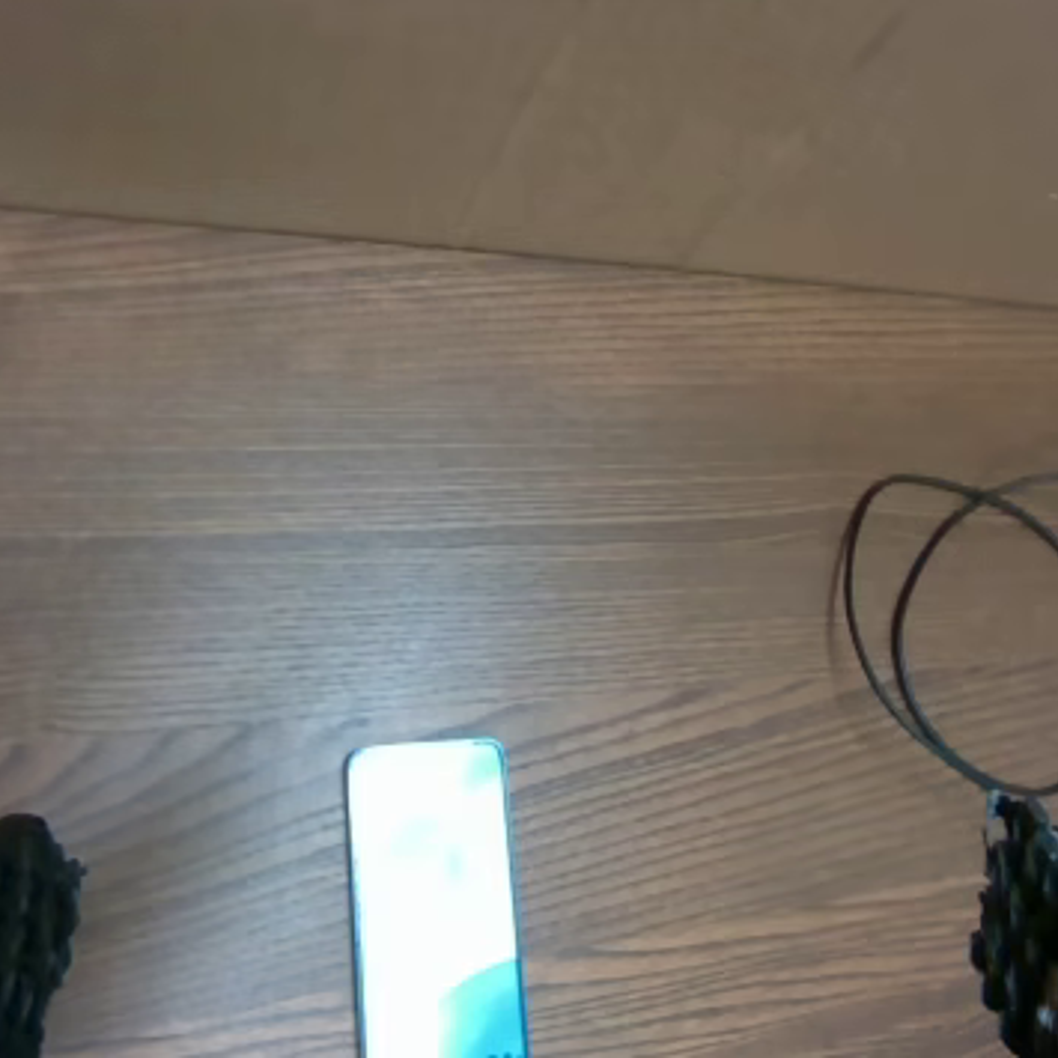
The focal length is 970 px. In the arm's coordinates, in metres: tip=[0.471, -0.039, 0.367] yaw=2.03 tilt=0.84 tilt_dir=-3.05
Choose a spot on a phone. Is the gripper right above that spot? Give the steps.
Phone: pixel (430, 830)
Spot straight below the gripper: (214, 836)
Offset right in the picture: about 0.095 m
Offset up in the picture: about 0.004 m
Picture right, in the arm's axes = (cos(yaw), sin(yaw)) = (cos(2.03), sin(2.03)) = (-0.443, 0.896)
Picture up, in the arm's axes = (-sin(yaw), cos(yaw)) = (-0.896, -0.443)
Move = offset right * picture right + offset up * picture up = 0.095 * (-0.443, 0.896) + 0.004 * (-0.896, -0.443) = (-0.046, 0.083) m
Goal = tip + move = (0.471, -0.039) + (-0.046, 0.083) = (0.425, 0.044) m
Distance to move = sqrt((-0.046)^2 + 0.083^2) = 0.095 m
Lined up (within 0.02 m)? 0.095 >= 0.02, so no
